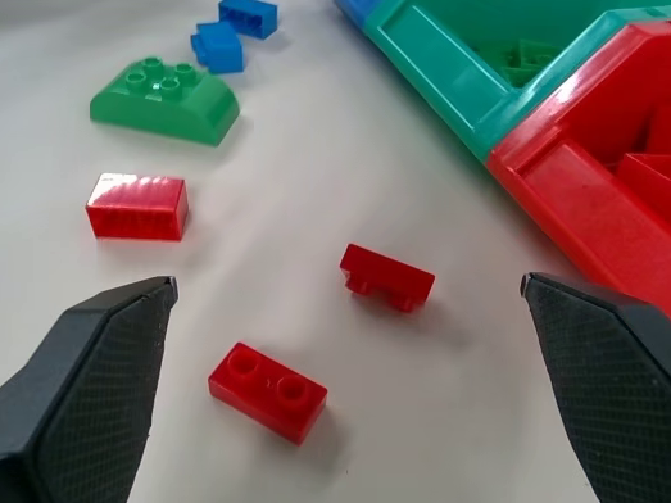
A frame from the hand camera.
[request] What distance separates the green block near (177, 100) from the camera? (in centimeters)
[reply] 22.0 cm or so.
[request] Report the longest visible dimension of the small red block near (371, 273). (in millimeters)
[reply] Looks like 30 mm.
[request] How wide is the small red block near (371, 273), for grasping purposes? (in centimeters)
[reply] Probably around 1.3 cm.
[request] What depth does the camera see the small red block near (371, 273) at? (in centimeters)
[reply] The small red block near (371, 273) sits about 17.0 cm away.
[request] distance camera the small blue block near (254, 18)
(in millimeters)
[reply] Looks like 301 mm.
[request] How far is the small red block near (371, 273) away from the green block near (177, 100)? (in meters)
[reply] 0.119 m or so.
